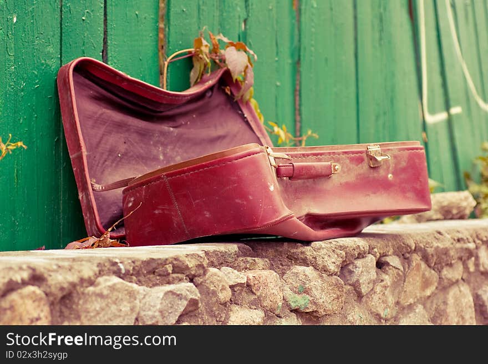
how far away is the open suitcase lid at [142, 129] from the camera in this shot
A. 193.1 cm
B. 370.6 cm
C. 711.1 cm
A.
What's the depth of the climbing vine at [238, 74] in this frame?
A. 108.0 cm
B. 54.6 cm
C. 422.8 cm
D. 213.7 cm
D.
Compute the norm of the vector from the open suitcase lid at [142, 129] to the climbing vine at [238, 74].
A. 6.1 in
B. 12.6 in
B.
